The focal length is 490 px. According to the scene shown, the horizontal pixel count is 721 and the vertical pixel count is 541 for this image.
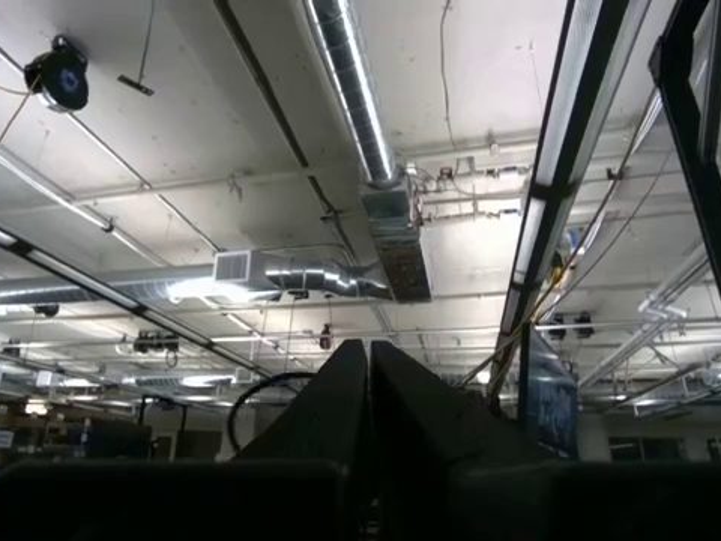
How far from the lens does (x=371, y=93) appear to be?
2.041 metres

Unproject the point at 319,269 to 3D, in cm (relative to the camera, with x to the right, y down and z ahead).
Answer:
(-29.6, -0.4, 338.0)

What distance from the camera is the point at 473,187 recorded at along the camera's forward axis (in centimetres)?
286.2

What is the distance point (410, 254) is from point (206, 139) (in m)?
1.376

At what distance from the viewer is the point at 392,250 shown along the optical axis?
2.996m

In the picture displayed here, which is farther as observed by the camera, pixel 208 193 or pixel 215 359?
pixel 215 359

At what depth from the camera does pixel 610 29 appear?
4.350ft

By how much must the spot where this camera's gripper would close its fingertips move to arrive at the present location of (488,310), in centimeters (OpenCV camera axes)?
(109.3, 32.5, 418.0)

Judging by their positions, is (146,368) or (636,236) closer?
(636,236)

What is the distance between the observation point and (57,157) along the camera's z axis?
8.378 feet

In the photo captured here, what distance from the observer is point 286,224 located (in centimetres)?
322.3

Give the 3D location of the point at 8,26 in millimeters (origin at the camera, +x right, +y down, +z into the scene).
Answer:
(-1440, -999, 1873)

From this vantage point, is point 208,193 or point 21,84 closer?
point 21,84

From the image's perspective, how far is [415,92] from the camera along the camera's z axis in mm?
2274

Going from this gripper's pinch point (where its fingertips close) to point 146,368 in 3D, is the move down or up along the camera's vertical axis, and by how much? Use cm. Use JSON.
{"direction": "down", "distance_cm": 98.8}

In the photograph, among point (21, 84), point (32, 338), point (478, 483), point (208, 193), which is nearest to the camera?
point (478, 483)

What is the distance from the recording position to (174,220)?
10.252 ft

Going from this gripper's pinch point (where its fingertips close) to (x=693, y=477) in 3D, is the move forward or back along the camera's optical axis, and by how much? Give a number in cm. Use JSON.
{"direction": "back", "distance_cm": 7.3}

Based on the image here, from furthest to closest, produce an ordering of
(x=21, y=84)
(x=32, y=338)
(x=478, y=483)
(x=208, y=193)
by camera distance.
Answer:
(x=32, y=338) > (x=208, y=193) > (x=21, y=84) > (x=478, y=483)

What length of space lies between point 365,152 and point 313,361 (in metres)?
3.246

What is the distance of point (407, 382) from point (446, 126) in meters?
2.519

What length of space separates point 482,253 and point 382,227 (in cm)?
99.8

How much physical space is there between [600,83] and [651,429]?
173.74 inches

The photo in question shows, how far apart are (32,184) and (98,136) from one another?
65.4 centimetres

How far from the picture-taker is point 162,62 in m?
2.075

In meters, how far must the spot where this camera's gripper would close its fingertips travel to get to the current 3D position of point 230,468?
0.076

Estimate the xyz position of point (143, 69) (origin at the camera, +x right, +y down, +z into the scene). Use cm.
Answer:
(-96.8, -89.2, 209.4)
